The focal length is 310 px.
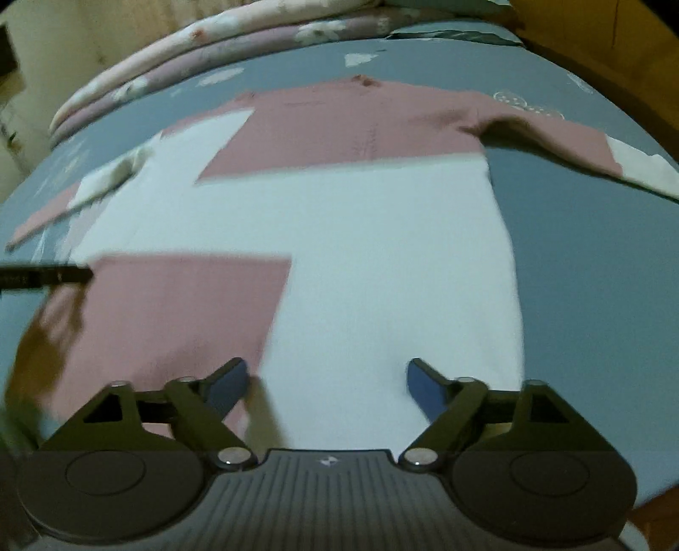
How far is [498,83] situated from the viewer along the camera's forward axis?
15.46 inches

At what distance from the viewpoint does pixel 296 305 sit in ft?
0.61

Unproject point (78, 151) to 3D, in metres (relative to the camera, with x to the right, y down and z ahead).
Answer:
(-0.735, -0.412, 0.646)

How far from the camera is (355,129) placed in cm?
30.4

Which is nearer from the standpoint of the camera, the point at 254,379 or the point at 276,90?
the point at 254,379

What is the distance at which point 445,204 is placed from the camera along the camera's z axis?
0.21 m

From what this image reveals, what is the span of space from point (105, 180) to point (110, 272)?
26.3cm

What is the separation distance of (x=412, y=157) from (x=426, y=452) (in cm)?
25.1

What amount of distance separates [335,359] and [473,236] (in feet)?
0.39

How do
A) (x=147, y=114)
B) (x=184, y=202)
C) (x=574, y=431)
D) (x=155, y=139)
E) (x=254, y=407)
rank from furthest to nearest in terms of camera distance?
1. (x=147, y=114)
2. (x=155, y=139)
3. (x=184, y=202)
4. (x=254, y=407)
5. (x=574, y=431)

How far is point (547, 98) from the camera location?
34.8 centimetres

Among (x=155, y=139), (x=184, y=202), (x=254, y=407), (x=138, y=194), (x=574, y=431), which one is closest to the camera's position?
(x=574, y=431)

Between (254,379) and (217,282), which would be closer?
(254,379)

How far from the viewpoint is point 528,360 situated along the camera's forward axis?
14.4 cm

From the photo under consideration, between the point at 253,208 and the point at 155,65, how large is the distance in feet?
3.79

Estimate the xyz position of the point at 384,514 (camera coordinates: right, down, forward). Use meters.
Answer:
(0.009, 0.036, 0.042)

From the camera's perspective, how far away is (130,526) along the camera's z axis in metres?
0.03

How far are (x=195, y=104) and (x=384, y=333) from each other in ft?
2.11

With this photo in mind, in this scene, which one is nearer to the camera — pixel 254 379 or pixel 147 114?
pixel 254 379

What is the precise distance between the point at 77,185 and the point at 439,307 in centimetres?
61.6

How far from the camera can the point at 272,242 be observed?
0.725 feet

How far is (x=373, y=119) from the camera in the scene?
315mm

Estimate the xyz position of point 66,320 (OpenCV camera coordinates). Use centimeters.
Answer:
(-24.4, 2.7, 22.1)
